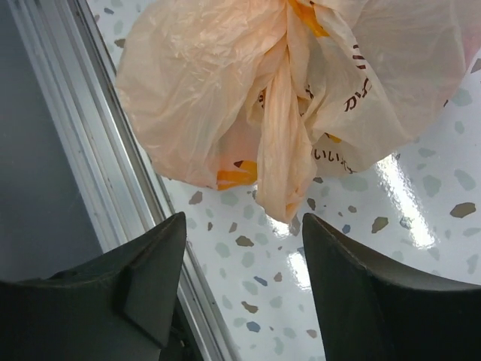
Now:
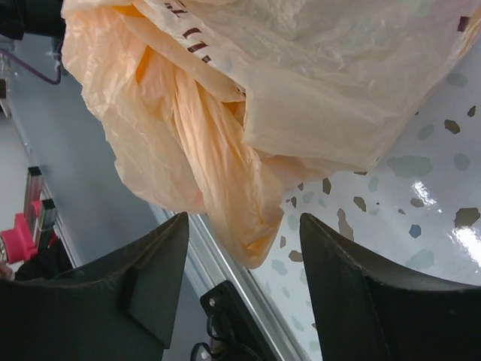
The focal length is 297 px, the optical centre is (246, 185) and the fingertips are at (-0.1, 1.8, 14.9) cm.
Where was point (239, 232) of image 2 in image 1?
[286, 194]
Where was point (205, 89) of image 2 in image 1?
[295, 83]
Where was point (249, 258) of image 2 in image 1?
[286, 218]
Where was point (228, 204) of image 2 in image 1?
[288, 170]
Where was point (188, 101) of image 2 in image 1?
[284, 87]
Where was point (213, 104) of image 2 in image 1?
[295, 95]
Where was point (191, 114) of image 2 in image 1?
[283, 96]
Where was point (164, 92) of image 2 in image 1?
[273, 70]
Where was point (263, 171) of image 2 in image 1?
[311, 154]
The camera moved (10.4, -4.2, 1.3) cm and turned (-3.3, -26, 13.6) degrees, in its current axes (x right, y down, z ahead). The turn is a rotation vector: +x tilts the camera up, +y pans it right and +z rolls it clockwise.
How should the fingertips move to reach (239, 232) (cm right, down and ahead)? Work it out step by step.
Match in image 1: (286, 194)
Lens distortion: small
With the camera's turn undone = (286, 194) rotated by (3.3, 26, -13.6) degrees = (442, 147)
Shift in x = 442 − 239 = 203 px
Pixels from centre = 442 − 246 = 196 px
Depth = (focal length × move right − pixels from centre × move ahead) ÷ shift = (297 × 10.4 − 196 × 1.3) ÷ 203 = (3088.8 − 254.8) ÷ 203 = 2834 ÷ 203 = 14.0 cm
Right of the camera = (x − centre x) × depth ÷ focal length = (239 − 246) × 14.0 ÷ 297 = -0.3 cm
Down from the camera = (y − centre y) × depth ÷ focal length = (232 − 185) × 14.0 ÷ 297 = 2.2 cm
From the fingertips = (right, down, depth) − fingertips = (-0.3, 2.2, 14.0) − (-0.1, 1.8, 14.9) = (-0.2, 0.4, -0.9) cm
Is that point where the fingertips would close? yes
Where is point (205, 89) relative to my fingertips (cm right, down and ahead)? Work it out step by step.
Match in image 1: (295, 83)
Lens distortion: small
With the camera's turn undone = (295, 83) rotated by (3.3, 26, -13.6) degrees = (422, 13)
Shift in x = 422 − 205 = 217 px
Pixels from centre = 422 − 246 = 176 px
Depth = (focal length × move right − pixels from centre × move ahead) ÷ shift = (297 × 10.4 − 176 × 1.3) ÷ 217 = (3088.8 − 228.8) ÷ 217 = 2860 ÷ 217 = 13.2 cm
Right of the camera = (x − centre x) × depth ÷ focal length = (205 − 246) × 13.2 ÷ 297 = -1.8 cm
Down from the camera = (y − centre y) × depth ÷ focal length = (89 − 185) × 13.2 ÷ 297 = -4.3 cm
From the fingertips = (right, down, depth) − fingertips = (-1.8, -4.3, 13.2) − (-0.1, 1.8, 14.9) = (-1.7, -6.1, -1.7) cm
Is that point where the fingertips would close? no
